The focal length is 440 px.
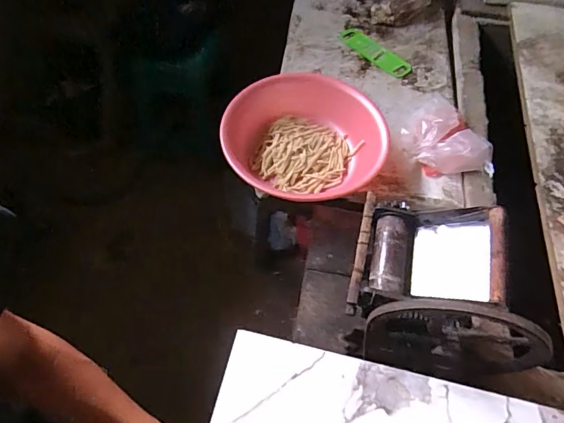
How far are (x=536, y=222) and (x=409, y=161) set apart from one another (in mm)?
344

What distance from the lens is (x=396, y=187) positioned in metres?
1.167

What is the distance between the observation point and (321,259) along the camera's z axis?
1.012m

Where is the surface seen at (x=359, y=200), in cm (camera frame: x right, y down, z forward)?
(20.7, -2.9, 116.6)

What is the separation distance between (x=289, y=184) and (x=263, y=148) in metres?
0.145

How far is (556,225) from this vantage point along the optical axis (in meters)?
1.086

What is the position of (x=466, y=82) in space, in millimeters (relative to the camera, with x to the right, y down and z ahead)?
(598, -418, 1414)

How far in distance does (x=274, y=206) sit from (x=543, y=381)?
39.05 inches

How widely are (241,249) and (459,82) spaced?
97.0 centimetres

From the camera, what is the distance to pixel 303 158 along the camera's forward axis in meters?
1.178

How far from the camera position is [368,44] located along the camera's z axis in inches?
59.20

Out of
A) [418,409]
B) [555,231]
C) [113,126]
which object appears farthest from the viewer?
[113,126]

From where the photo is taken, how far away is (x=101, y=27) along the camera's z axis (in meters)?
1.326

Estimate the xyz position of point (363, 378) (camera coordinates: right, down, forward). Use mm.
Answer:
(120, 245, 650)

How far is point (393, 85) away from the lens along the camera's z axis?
142.7 cm

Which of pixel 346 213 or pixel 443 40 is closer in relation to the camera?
pixel 346 213

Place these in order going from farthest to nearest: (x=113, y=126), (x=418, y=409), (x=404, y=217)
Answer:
(x=113, y=126) > (x=404, y=217) > (x=418, y=409)

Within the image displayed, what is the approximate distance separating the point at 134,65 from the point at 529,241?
128.9 cm

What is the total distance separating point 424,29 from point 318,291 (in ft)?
3.706

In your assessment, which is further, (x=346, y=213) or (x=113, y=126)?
(x=113, y=126)

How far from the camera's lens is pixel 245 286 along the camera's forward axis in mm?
1666

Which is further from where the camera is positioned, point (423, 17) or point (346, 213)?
point (423, 17)

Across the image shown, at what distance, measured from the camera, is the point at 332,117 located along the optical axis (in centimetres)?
125.1
